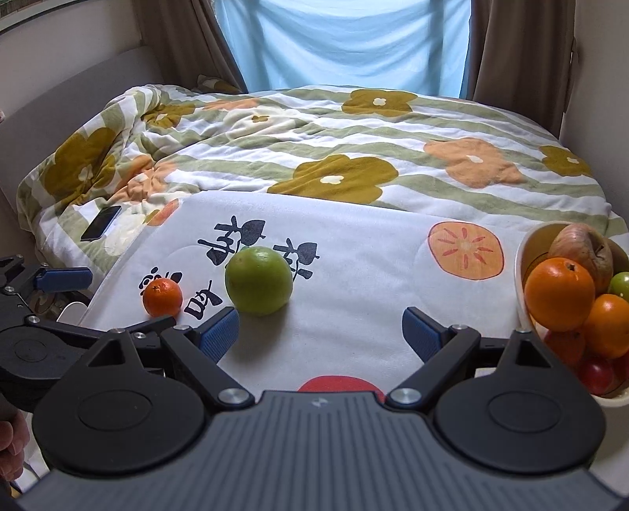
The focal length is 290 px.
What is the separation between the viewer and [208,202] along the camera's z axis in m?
0.346

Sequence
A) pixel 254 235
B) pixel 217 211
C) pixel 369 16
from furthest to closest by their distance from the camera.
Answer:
pixel 369 16, pixel 217 211, pixel 254 235

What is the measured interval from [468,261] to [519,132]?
36.39 inches

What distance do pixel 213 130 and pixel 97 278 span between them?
64.5 cm

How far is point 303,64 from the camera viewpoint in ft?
4.383

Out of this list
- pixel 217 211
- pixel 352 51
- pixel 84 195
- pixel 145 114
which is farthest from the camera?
pixel 352 51

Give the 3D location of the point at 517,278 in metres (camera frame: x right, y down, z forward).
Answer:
(0.156, 0.029, 0.190)

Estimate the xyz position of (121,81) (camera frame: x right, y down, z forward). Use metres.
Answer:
(-0.944, -0.767, 1.017)

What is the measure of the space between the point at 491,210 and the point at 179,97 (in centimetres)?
135.3

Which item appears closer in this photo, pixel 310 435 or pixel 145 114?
pixel 310 435

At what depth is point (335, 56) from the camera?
1271 millimetres

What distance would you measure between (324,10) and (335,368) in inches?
60.22

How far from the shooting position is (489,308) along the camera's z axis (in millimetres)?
212

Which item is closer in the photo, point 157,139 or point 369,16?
point 157,139

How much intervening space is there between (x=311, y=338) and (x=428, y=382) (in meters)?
0.158

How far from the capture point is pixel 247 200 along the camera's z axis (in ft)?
1.121

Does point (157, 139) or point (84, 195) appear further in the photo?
point (157, 139)

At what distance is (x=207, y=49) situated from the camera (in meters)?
1.275

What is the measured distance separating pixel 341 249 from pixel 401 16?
1387 mm

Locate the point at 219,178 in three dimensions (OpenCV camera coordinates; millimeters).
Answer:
(-262, -168, 745)

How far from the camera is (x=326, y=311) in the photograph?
22.8 centimetres

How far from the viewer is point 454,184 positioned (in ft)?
2.073

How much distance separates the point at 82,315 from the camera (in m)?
0.208
